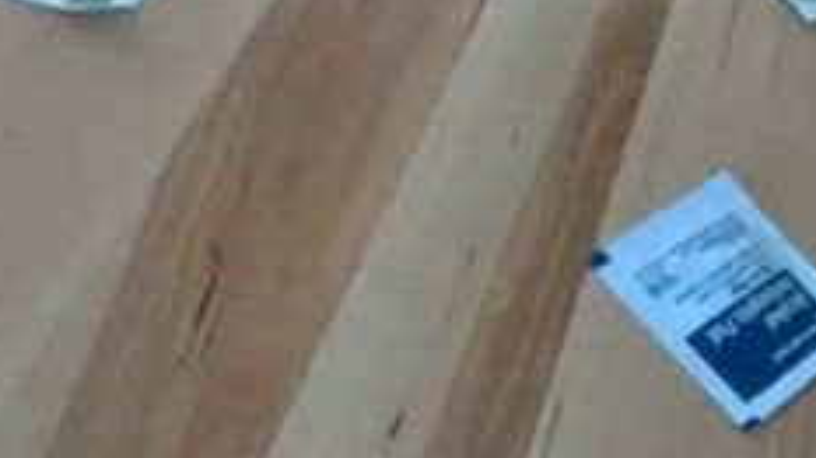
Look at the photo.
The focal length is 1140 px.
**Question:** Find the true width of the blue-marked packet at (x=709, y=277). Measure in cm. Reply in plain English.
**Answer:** The blue-marked packet at (x=709, y=277) is approximately 5.1 cm in width.

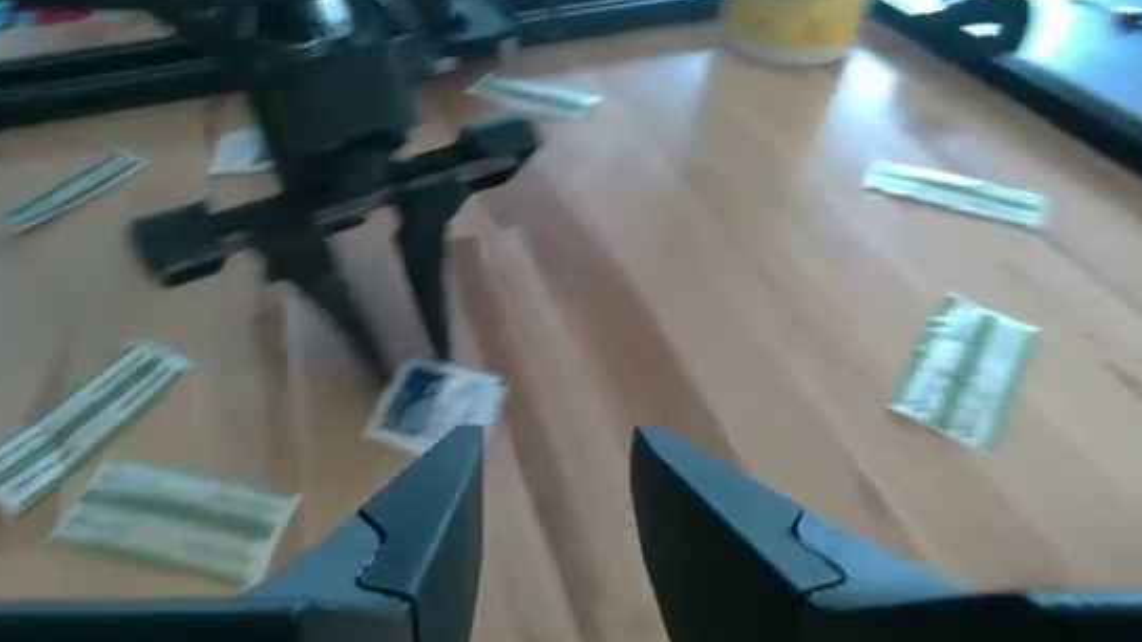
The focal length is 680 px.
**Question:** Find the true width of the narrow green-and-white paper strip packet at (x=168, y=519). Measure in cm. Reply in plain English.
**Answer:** The narrow green-and-white paper strip packet at (x=168, y=519) is approximately 3.9 cm in width.

